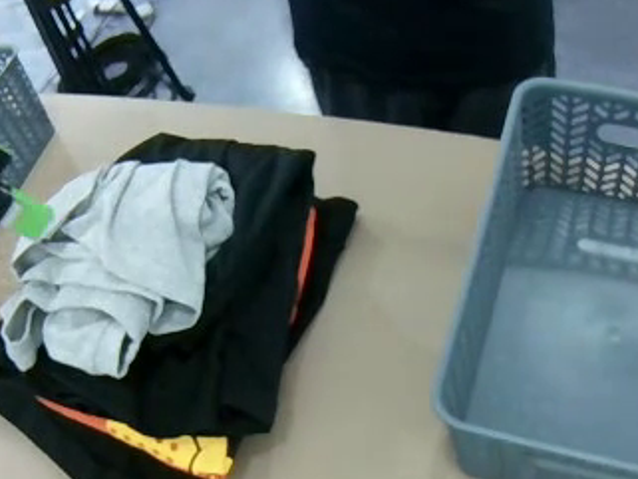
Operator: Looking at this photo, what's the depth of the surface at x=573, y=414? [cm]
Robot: 52.0 centimeters
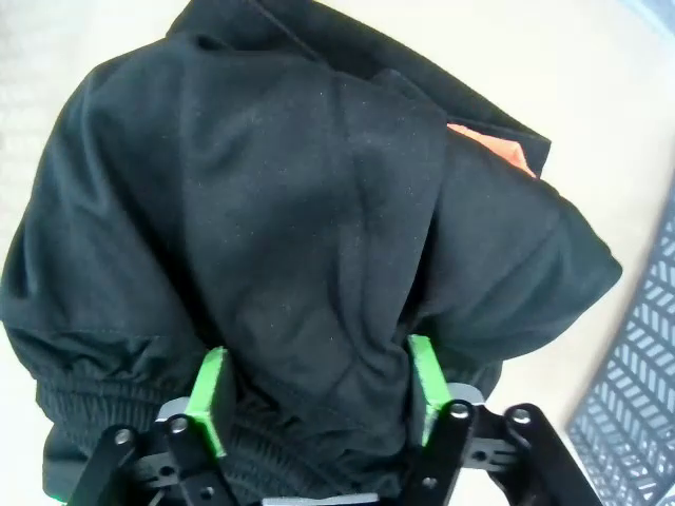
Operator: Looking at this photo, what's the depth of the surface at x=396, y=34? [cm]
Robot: 17.3 centimeters
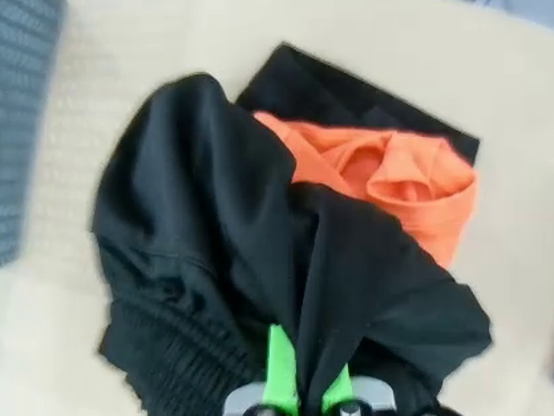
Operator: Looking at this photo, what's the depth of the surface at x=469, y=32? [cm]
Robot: 38.7 centimeters
